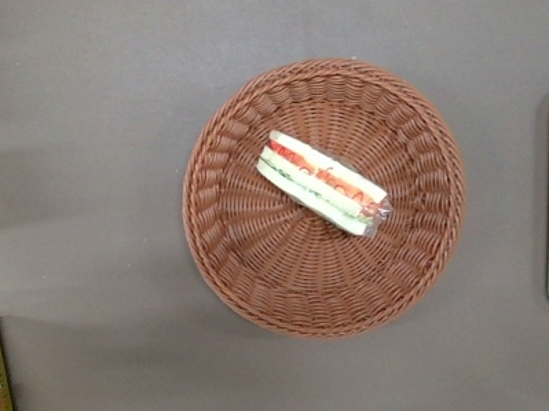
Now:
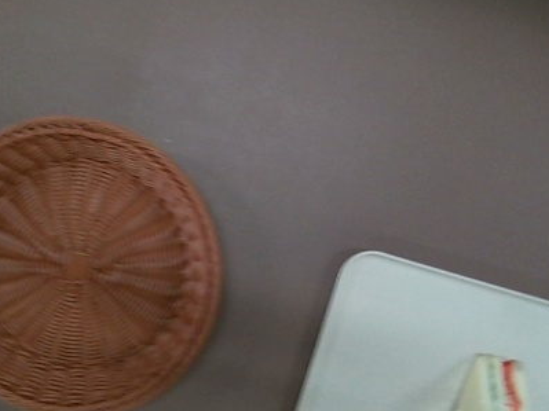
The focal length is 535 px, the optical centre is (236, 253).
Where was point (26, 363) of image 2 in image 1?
[302, 302]
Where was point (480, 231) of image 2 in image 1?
out of view
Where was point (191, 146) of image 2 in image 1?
[377, 53]
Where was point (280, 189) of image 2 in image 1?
[471, 59]
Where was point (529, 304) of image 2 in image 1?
out of view
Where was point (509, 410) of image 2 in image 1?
out of view
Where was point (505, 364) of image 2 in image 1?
out of view
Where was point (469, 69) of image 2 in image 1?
out of view
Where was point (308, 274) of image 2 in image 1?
[523, 127]
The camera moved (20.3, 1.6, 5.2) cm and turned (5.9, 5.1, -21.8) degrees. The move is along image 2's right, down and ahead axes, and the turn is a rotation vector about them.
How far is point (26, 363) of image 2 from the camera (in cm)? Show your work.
Same point in image 1: (302, 302)
Lens distortion: small
Without the rotation = (302, 302) rotated by (-5.9, -5.1, 21.8) degrees = (222, 369)
Disparity in x = 222 - 26 = 196 px
Pixels from centre = 222 - 236 = -14 px
Depth = (focal length * move right - pixels from centre * move ahead) / disparity = (535 * 20.3 - (-14) * 5.2) / 196 = (10860.5 - (-72.8)) / 196 = 10933.3 / 196 = 55.8 cm
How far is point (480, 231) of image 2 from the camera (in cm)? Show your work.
Same point in image 1: out of view, so can't triangulate
Depth by eye ~ 55.5 cm
